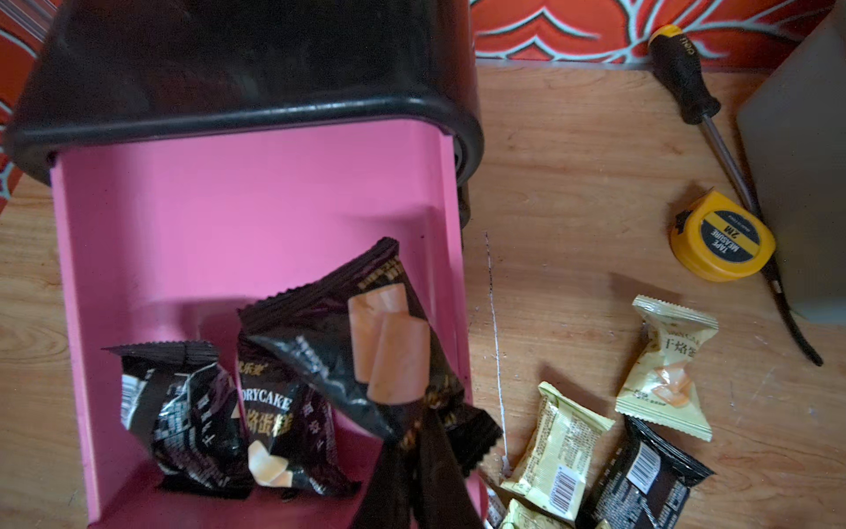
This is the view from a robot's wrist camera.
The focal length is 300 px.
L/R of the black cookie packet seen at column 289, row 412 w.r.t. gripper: left
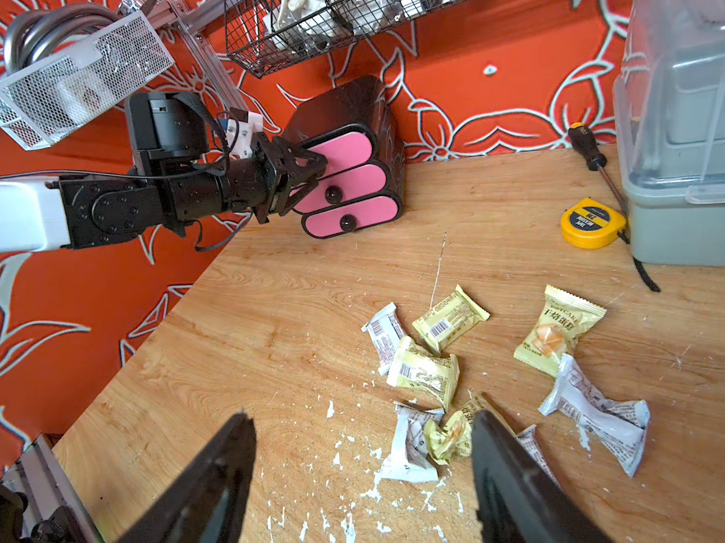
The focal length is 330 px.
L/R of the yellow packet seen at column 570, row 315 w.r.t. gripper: right
